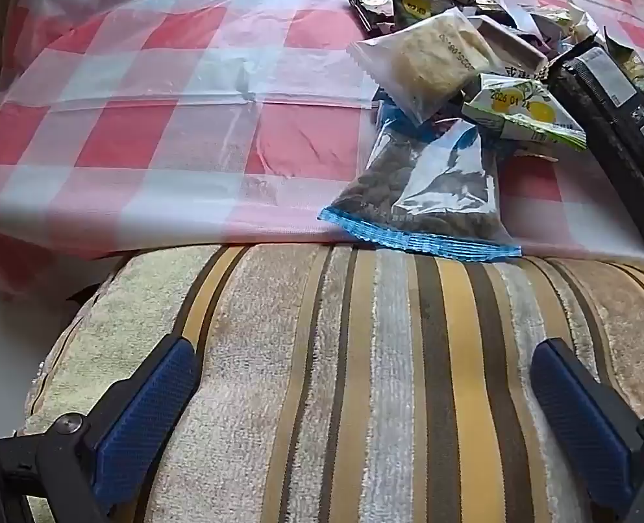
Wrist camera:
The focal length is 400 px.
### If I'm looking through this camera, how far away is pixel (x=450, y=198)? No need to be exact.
16 cm

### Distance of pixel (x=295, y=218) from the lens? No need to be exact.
18 cm

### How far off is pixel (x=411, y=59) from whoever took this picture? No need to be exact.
17 cm

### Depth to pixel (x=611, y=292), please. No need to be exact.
12 cm

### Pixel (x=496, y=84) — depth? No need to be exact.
16 cm

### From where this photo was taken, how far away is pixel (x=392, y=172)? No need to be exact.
17 cm

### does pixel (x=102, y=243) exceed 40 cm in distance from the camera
No

